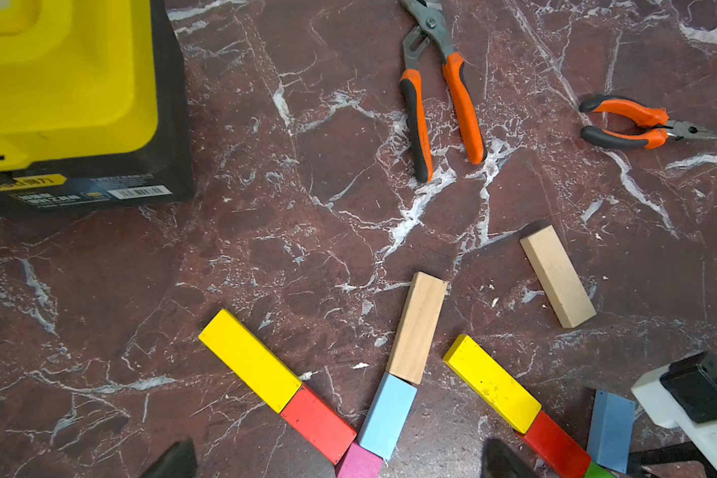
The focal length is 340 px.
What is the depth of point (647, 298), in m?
0.352
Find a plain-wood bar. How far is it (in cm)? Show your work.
Pixel: (558, 276)
Edges: (541, 286), (574, 269)
Size in pixels = √((574 − 541)² + (286 − 269)²) = 37 px
Physical size ≈ 3.5 cm
Distance from the camera = focal length × physical size / size in pixels = 340 × 3.5 / 37 = 32.2 cm
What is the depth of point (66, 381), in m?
0.283
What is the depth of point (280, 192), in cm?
32.6
